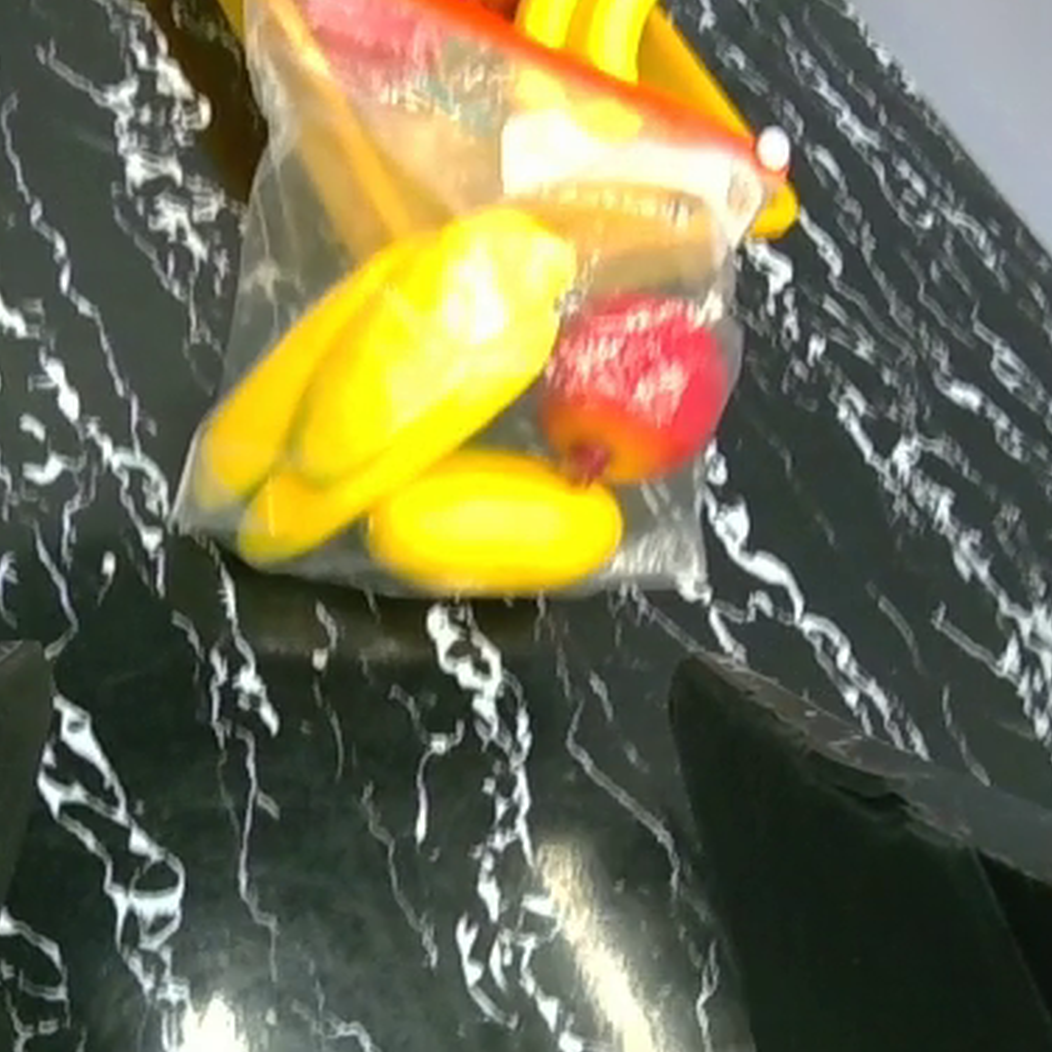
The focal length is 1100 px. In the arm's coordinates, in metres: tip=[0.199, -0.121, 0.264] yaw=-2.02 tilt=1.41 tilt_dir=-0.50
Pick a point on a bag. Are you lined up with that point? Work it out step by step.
Bag: pixel (485, 348)
Where the gripper would land, going straight down: (132, 964)
Error right in the picture ≈ 0.088 m
Error up in the picture ≈ 0.195 m
Picture right, in the arm's axes = (cos(yaw), sin(yaw)) = (cos(-2.02), sin(-2.02)) = (-0.434, -0.901)
Picture up, in the arm's axes = (-sin(yaw), cos(yaw)) = (0.901, -0.434)
Move = error right × picture right + error up × picture up = 0.088 × (-0.434, -0.901) + 0.195 × (0.901, -0.434) = (0.138, -0.164) m
Target = tip + move = (0.199, -0.121) + (0.138, -0.164) = (0.337, -0.285) m
Distance to move = √(0.138² + (-0.164)²) = 0.214 m
Lined up (within 0.02 m)? 0.214 ≥ 0.02, so no
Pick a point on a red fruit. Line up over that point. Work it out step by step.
Red fruit: pixel (639, 376)
Where the gripper would land, going straight down: (132, 964)
Error right in the picture ≈ 0.155 m
Error up in the picture ≈ 0.205 m
Picture right, in the arm's axes = (cos(yaw), sin(yaw)) = (cos(-2.02), sin(-2.02)) = (-0.434, -0.901)
Picture up, in the arm's axes = (-sin(yaw), cos(yaw)) = (0.901, -0.434)
Move = error right × picture right + error up × picture up = 0.155 × (-0.434, -0.901) + 0.205 × (0.901, -0.434) = (0.117, -0.229) m
Target = tip + move = (0.199, -0.121) + (0.117, -0.229) = (0.316, -0.350) m
Distance to move = √(0.117² + (-0.229)²) = 0.257 m
Lined up already (within 0.02 m)? 0.257 ≥ 0.02, so no
